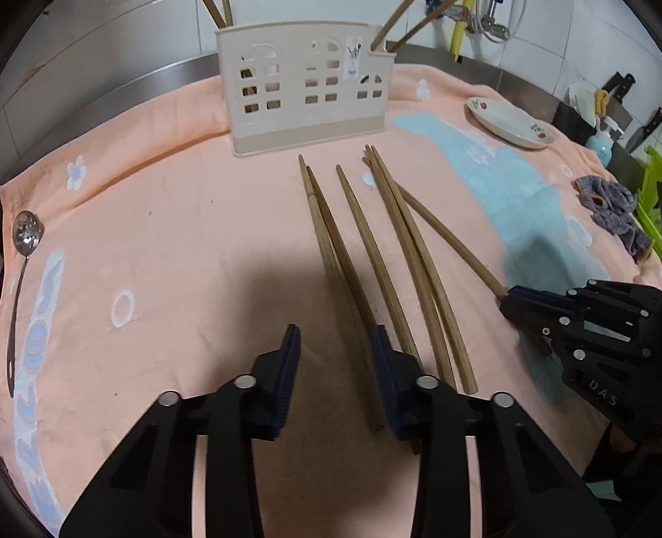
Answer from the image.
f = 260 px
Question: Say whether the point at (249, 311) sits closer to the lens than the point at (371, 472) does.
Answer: no

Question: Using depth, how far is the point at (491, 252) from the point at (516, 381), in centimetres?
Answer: 10.4 centimetres

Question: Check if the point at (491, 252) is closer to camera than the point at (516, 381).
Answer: no

